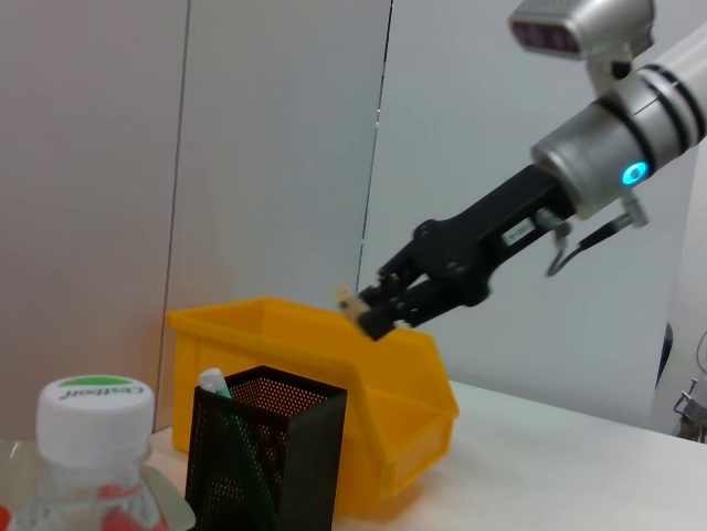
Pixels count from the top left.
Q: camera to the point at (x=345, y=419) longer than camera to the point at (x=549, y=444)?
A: No
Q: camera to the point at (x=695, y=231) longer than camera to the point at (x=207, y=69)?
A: Yes
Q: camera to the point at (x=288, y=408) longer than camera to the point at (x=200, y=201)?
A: No
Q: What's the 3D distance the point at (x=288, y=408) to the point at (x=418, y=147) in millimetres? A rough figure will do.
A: 547 mm
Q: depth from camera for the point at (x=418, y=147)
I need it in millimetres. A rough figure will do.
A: 921 mm
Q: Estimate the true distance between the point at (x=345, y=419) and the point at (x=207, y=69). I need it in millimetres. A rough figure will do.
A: 323 mm
